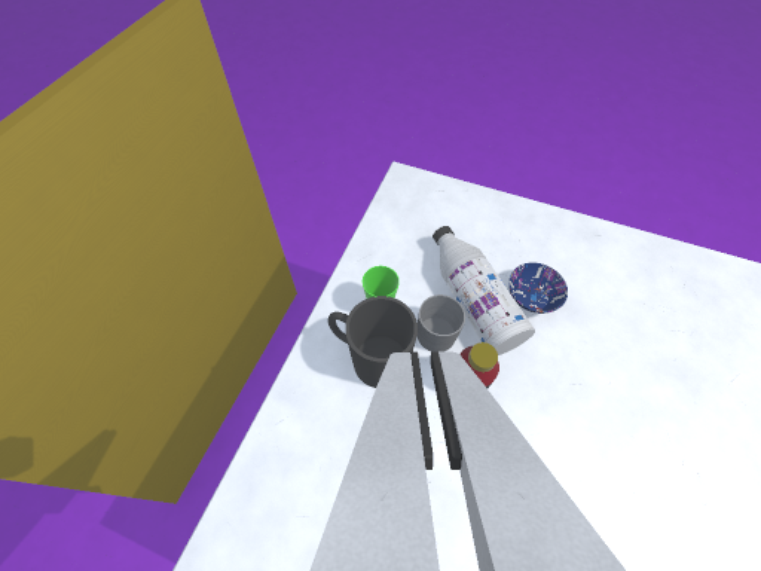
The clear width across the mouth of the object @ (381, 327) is 0.073 metres.
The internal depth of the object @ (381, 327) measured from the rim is 0.098 metres.
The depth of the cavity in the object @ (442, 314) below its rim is 0.057 metres.
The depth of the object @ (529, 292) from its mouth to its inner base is 0.027 metres.
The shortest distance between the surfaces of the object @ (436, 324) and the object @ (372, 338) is 0.018 metres.
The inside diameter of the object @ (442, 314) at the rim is 0.055 metres.
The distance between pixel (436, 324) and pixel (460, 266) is 0.088 metres.
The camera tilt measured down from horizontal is 59°.
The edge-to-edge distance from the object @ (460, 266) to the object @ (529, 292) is 0.007 metres.
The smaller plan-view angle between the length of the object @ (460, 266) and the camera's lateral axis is 67°.
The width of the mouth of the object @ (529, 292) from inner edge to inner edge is 0.078 metres.
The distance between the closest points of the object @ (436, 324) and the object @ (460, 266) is 0.012 metres.
